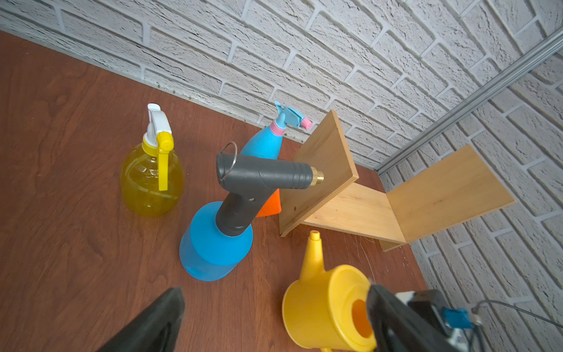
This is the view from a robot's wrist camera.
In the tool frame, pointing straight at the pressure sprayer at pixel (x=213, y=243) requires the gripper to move down.
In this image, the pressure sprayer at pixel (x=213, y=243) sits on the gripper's left.
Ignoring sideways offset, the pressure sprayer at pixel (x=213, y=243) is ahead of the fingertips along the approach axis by 13.1 cm.
